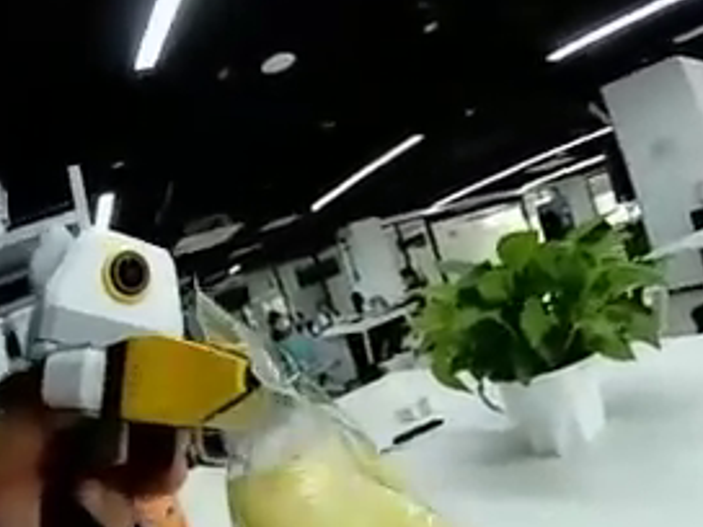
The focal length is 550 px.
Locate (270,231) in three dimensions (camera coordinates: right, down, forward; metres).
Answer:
(-0.955, -0.392, 6.341)

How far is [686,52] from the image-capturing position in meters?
4.88

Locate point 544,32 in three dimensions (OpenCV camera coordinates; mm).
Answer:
(1467, -1980, 4038)

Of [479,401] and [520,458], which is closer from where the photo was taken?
[520,458]

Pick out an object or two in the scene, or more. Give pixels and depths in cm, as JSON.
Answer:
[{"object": "potted plant", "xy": [541, 334], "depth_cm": 64.8}]

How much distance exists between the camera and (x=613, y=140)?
5.68 m

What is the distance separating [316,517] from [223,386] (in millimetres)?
47

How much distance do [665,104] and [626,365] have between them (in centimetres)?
510.4

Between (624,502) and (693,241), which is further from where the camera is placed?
(693,241)

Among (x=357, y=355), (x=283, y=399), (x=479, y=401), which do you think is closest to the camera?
(x=283, y=399)

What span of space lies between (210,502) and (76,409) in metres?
1.09

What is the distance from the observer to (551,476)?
638mm

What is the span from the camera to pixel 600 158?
5.70m

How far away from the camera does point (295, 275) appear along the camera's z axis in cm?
629.2

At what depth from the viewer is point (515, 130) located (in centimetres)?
593.6

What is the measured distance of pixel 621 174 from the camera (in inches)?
216.69

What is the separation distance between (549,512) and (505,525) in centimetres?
5.5

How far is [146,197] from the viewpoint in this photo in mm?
4780
